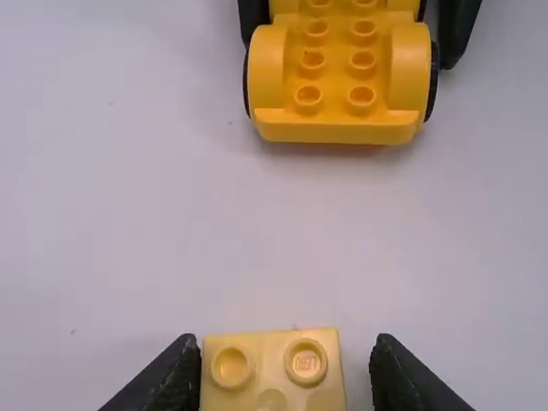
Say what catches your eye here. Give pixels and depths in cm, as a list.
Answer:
- pale block (271, 407): 8.5 cm

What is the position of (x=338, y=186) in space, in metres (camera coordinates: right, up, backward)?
(0.022, 0.006, -0.135)

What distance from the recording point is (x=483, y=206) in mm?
125

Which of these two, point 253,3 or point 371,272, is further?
point 253,3

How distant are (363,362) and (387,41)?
9.7cm

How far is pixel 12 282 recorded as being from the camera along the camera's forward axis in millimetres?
131

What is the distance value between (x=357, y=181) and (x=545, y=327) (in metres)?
0.068

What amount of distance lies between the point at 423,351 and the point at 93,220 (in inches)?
4.47

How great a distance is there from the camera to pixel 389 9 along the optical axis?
5.29 inches

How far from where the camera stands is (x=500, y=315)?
10.8 centimetres

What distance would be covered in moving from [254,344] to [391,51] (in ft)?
0.303

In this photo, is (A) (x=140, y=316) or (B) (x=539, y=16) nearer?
(A) (x=140, y=316)

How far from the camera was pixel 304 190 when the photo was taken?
13.6 cm

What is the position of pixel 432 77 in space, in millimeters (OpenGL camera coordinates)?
(47, 38, -118)

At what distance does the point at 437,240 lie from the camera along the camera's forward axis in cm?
12.1

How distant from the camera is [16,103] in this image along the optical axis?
6.92 inches

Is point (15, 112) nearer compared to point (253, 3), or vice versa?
point (253, 3)

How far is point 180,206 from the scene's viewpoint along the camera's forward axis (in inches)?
5.45
